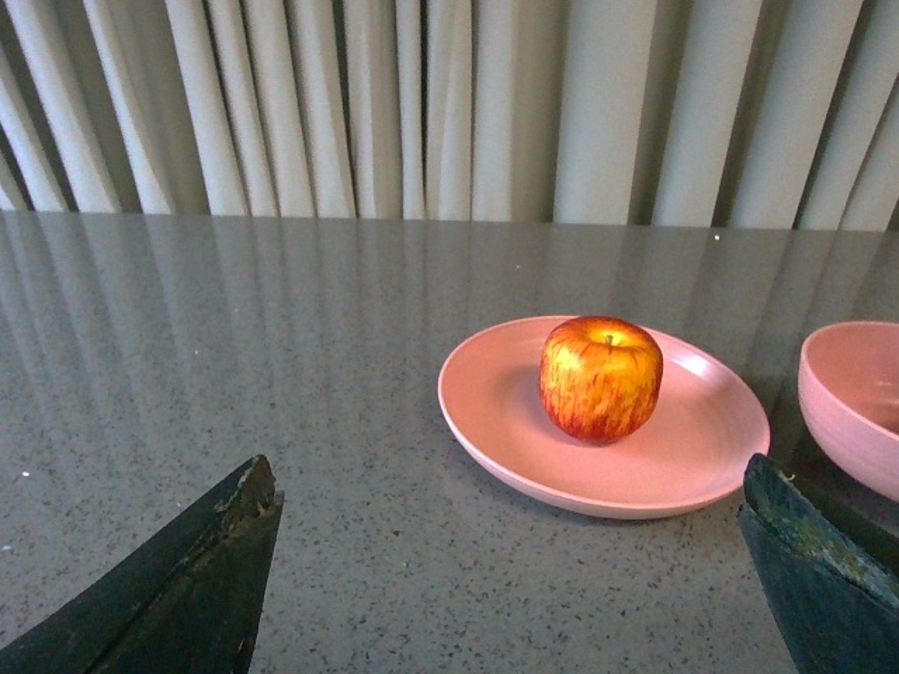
Prompt: The apple @ (603, 381): how wide?
a: 98 mm
b: 145 mm
c: 45 mm
d: 66 mm
Response: d

Prompt: The plate @ (492, 407) vs the apple @ (603, 381), which is nearer the lens?
a: the apple
b: the plate
Response: a

